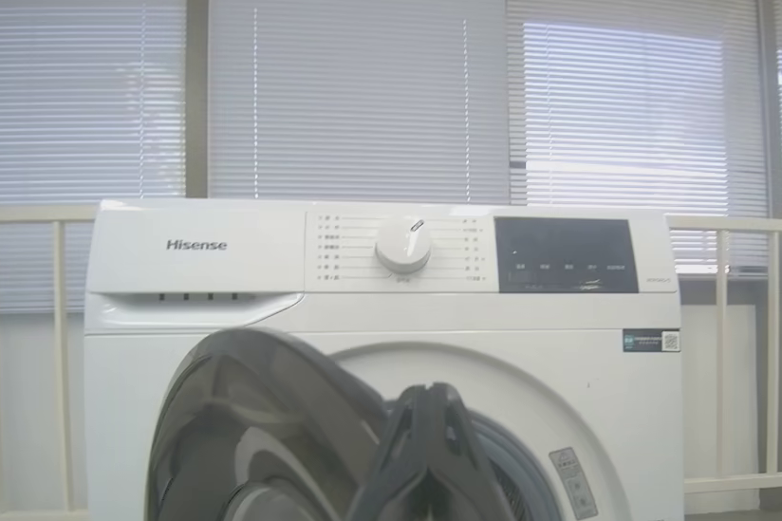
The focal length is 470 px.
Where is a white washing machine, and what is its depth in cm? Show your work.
Pixel: (502, 301)
Endpoints: (86, 433), (681, 433)
Span in pixels = 681 - 86 = 595 px
True span ≈ 55.5 cm
Distance from the camera = focal length × true span / span in pixels = 470 × 55.5 / 595 = 43.8 cm
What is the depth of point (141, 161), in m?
1.178
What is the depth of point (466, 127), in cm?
126.7
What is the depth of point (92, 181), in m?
1.161
